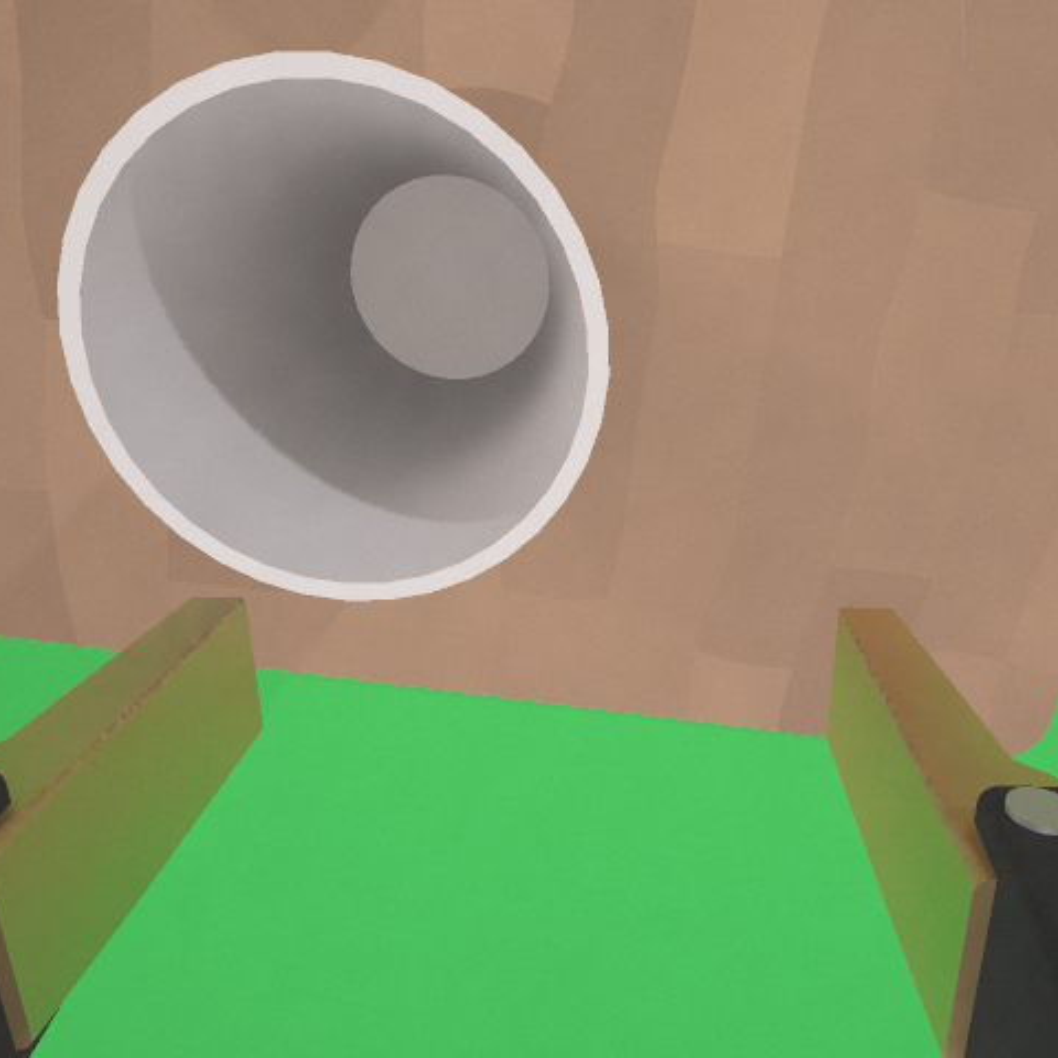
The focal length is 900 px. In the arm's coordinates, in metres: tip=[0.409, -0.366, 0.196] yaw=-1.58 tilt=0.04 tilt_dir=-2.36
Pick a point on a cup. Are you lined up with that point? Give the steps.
Cup: at (333, 325)
Where the gripper would land: (580, 390)
Gap right in the picture ~ -0.055 m
Gap up in the picture ~ 0.020 m
Picture right, in the arm's axes = (cos(yaw), sin(yaw)) = (cos(-1.58), sin(-1.58)) = (-0.009, -1.000)
Picture up, in the arm's axes = (-sin(yaw), cos(yaw)) = (1.000, -0.009)
Move = gap right * picture right + gap up * picture up = -0.055 * (-0.009, -1.000) + 0.020 * (1.000, -0.009) = (0.020, 0.055) m
Goal = tip + move = (0.409, -0.366) + (0.020, 0.055) = (0.429, -0.311) m
Length of the move = sqrt(0.020**2 + 0.055**2) = 0.059 m
Lined up (within 0.02 m)? 0.059 >= 0.02, so no
